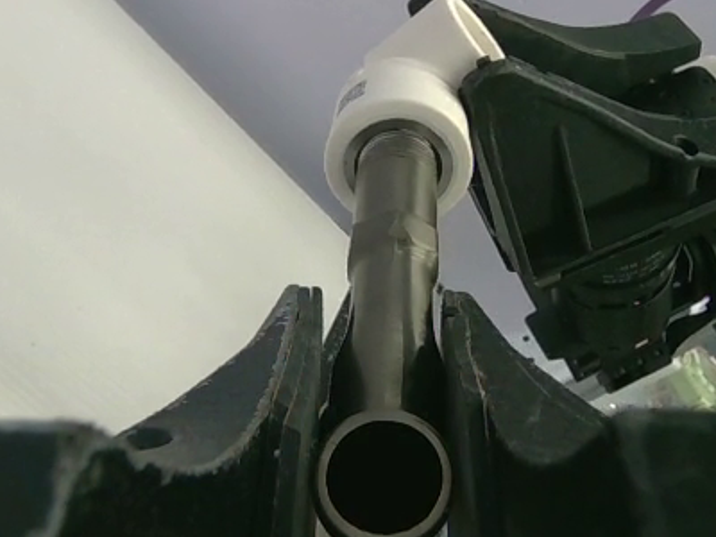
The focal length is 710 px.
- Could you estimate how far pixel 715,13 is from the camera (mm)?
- 655 millimeters
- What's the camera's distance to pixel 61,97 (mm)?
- 606 millimeters
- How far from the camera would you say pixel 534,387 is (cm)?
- 9.1 centimeters
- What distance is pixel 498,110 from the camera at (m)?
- 0.185 meters
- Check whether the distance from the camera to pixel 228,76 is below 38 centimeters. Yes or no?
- No
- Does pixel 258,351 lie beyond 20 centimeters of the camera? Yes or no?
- No
